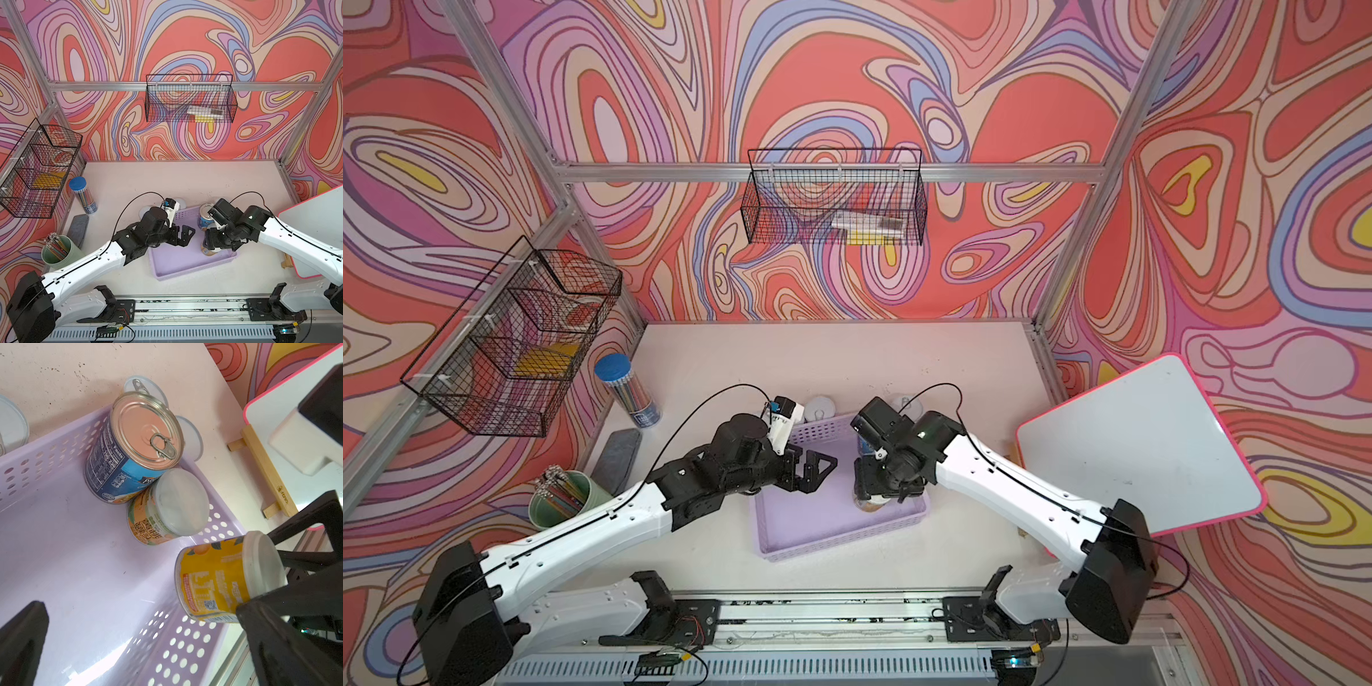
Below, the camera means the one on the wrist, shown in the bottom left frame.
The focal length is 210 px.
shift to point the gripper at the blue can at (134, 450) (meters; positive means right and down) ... [-0.011, -0.033]
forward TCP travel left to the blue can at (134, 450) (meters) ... 0.134
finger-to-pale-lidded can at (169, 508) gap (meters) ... 0.141
